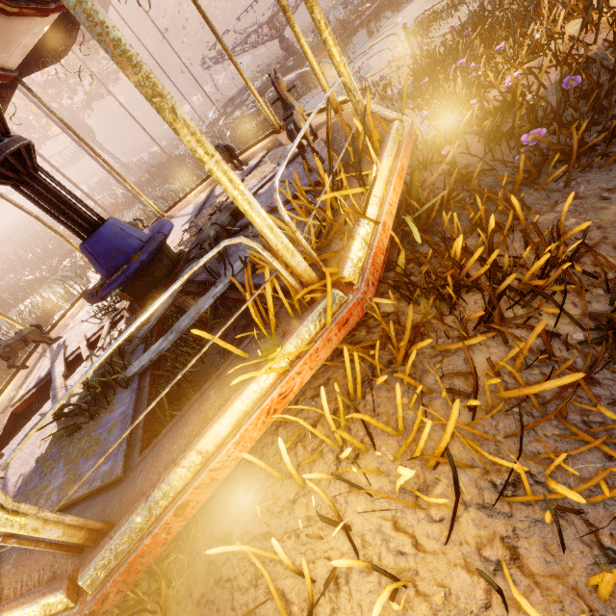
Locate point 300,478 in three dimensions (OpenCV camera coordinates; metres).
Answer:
(-0.04, 0.89, 1.61)

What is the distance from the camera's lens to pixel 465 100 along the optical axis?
16.3 feet

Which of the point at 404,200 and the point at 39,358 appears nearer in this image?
the point at 404,200

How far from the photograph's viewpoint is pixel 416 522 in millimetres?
1344

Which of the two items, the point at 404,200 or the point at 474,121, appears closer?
the point at 404,200

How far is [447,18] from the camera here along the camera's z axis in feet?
30.9

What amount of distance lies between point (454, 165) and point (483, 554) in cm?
398

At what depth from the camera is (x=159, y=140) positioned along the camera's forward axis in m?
52.5

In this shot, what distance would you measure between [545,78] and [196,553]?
230 inches

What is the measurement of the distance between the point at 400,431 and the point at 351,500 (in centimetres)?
42

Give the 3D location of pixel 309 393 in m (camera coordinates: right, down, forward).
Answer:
(0.01, 0.60, 2.17)

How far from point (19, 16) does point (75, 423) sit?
572cm

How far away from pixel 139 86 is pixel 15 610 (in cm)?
265

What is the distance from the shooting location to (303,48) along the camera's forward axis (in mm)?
3969

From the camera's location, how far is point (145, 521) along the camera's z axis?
1560 millimetres

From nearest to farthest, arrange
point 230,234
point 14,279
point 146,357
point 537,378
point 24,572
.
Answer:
point 537,378 → point 24,572 → point 146,357 → point 230,234 → point 14,279

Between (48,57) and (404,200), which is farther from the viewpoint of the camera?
(48,57)

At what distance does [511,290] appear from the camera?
2102 millimetres

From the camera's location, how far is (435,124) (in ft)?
18.7

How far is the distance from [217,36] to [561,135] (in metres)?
5.25

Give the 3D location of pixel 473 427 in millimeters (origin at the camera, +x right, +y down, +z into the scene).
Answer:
(846, 614, 1579)

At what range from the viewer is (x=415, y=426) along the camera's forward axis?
4.79 feet

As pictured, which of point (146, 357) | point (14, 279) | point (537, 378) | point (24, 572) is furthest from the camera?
point (14, 279)
